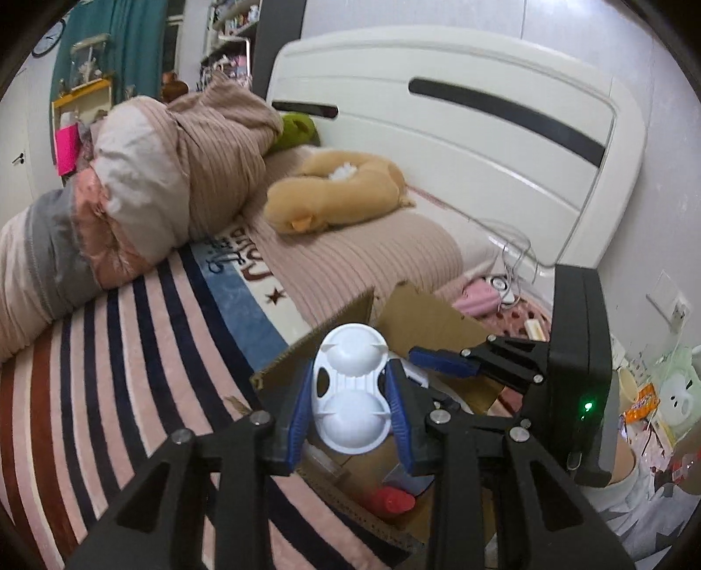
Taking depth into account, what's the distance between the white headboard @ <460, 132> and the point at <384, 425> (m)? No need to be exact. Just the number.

0.67

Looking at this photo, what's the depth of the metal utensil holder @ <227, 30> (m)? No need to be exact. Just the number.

Not in frame.

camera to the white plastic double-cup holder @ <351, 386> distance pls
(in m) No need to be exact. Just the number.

0.11

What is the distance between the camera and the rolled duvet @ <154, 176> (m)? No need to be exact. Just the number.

0.35

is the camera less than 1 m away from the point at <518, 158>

Yes.

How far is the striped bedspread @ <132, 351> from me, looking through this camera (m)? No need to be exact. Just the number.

0.33

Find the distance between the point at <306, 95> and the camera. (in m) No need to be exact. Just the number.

0.87

